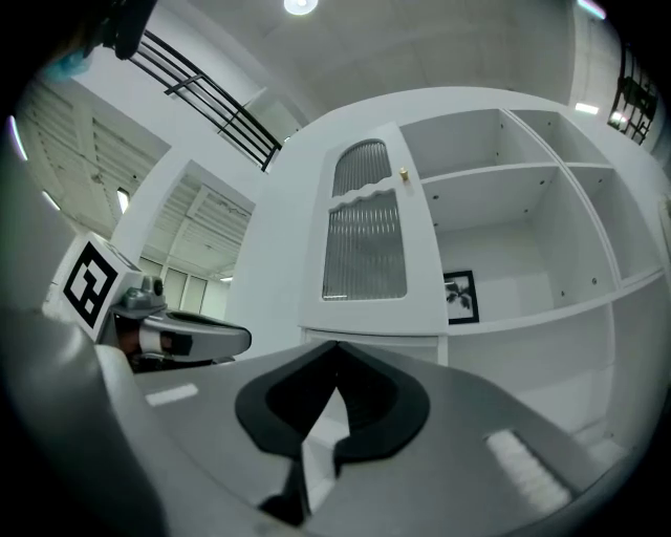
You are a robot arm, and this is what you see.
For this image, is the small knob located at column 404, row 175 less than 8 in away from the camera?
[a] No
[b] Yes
[a]
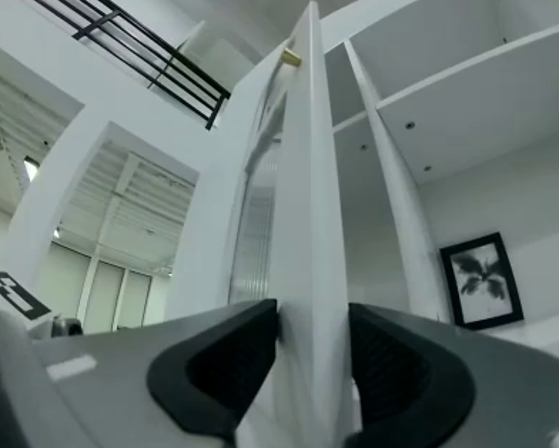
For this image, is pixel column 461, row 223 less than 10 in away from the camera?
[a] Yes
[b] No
[b]
